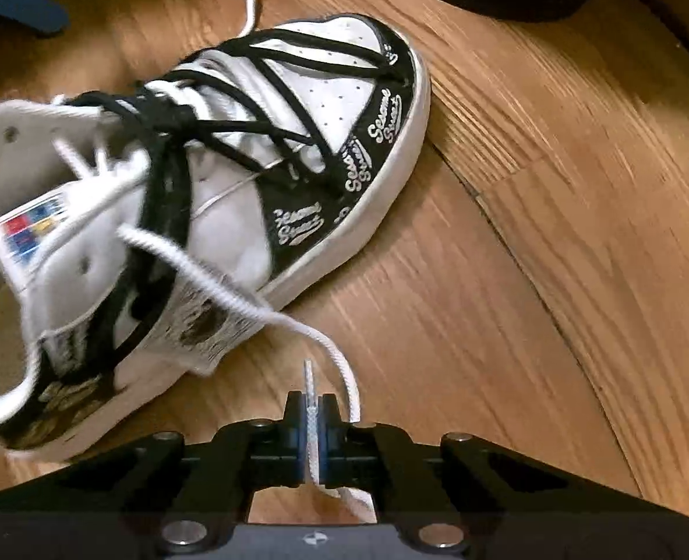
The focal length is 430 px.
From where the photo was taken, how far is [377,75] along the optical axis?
7.10 inches

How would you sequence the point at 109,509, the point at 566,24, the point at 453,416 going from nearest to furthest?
1. the point at 109,509
2. the point at 453,416
3. the point at 566,24

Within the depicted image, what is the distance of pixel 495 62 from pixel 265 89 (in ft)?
0.583

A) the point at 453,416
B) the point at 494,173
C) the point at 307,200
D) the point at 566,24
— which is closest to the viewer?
the point at 307,200

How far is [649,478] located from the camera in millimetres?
196

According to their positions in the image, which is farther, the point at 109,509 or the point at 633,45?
the point at 633,45

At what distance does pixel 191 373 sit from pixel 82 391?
81 mm

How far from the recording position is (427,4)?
0.270m

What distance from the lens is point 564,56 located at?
26.3cm

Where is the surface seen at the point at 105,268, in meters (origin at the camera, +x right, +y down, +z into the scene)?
(-0.072, -0.004, 0.116)

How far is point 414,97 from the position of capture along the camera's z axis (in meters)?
0.194

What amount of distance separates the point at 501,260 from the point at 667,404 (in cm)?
14.7

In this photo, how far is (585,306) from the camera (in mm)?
220

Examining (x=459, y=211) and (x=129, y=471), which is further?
(x=459, y=211)

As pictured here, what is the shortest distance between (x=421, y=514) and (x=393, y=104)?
172mm

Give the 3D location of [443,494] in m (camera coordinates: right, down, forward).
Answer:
(0.018, 0.037, 0.068)

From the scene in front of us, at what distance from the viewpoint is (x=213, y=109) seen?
15.3cm

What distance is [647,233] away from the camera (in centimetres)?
23.2

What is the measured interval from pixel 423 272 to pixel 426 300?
15 mm

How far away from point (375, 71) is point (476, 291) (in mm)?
120

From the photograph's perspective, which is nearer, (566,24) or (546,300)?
(546,300)

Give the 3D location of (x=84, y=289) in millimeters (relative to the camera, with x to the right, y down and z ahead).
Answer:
(-76, 2, 111)

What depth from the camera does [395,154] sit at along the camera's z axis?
19.3 centimetres
